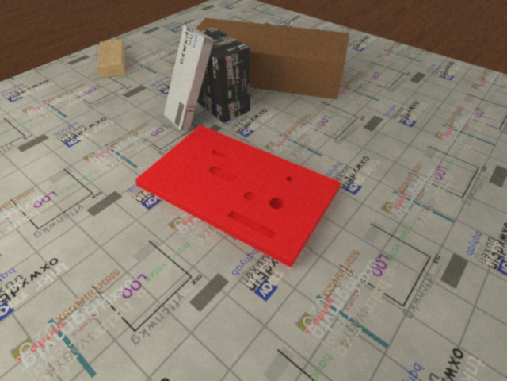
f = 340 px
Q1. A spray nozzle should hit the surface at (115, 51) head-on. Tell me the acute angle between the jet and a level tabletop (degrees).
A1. 90

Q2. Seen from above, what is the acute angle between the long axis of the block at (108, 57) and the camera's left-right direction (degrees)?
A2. 75

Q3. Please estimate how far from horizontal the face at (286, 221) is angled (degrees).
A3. 0

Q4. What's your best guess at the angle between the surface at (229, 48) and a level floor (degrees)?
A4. 0

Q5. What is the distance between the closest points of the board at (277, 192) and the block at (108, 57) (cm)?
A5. 19

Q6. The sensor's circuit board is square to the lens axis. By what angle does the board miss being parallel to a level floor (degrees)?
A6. 42

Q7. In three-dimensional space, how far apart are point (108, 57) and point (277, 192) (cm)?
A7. 37

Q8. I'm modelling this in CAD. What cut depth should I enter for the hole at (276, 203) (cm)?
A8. 1

